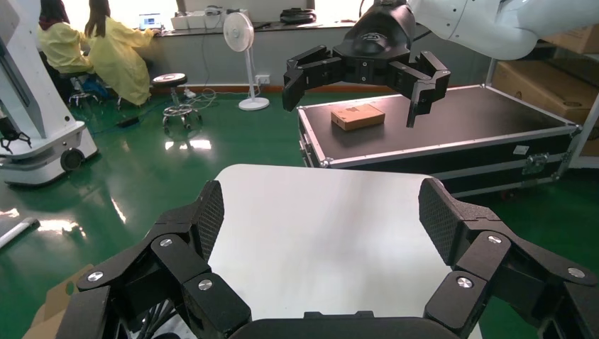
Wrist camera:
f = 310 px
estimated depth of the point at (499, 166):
5.1 feet
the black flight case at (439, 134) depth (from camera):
5.1 feet
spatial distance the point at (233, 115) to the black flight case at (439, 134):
7.5 feet
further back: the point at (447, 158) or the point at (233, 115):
The point at (233, 115)
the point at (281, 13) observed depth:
11.7 feet
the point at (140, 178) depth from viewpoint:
7.6 feet
